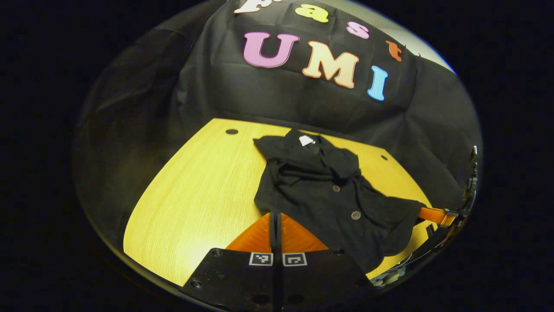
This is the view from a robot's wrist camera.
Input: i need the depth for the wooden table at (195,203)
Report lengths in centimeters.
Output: 22.5 centimeters or so.
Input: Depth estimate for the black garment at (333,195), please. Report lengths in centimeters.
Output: It's about 29.0 centimeters away.
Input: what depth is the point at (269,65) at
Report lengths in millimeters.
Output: About 583 millimeters from the camera.
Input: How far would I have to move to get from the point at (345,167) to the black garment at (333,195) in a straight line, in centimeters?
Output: About 9.4 centimeters apart.
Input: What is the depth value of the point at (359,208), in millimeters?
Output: About 263 millimeters.
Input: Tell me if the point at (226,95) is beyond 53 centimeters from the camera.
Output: Yes
